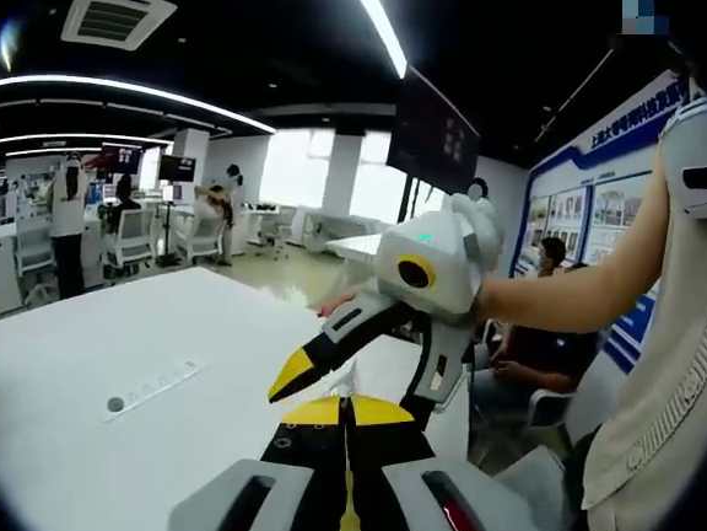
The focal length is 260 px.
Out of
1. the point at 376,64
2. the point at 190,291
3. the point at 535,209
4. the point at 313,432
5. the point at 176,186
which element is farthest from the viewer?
the point at 535,209

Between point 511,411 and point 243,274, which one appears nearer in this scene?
point 511,411

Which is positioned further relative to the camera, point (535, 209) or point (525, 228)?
point (525, 228)

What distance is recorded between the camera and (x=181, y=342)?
1.741 feet

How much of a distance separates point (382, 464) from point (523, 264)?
430.2 centimetres

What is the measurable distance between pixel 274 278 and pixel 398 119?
3065 millimetres

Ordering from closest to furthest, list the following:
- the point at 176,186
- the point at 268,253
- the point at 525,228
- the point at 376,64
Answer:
the point at 376,64 → the point at 176,186 → the point at 525,228 → the point at 268,253

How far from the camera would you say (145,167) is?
4.819 metres

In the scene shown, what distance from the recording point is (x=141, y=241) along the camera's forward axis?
1.975m

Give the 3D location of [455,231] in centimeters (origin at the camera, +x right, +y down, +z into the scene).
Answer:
(6.5, -2.2, 15.5)

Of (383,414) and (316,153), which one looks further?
(316,153)

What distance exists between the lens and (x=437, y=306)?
171 mm

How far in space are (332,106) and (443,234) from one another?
4.719 meters

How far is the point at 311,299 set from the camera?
9.801 ft

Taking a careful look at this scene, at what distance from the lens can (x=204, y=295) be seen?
0.815 meters

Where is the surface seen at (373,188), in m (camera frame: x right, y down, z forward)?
(0.397, -1.492, 4.904)

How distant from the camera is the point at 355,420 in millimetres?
79

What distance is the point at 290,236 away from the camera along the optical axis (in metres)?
4.976

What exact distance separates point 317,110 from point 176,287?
4.305m

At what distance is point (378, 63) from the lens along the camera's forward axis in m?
2.520

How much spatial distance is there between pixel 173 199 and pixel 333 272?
2765mm

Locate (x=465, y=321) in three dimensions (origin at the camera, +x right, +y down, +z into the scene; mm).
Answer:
(81, 40, 173)

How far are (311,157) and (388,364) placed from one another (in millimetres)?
5270
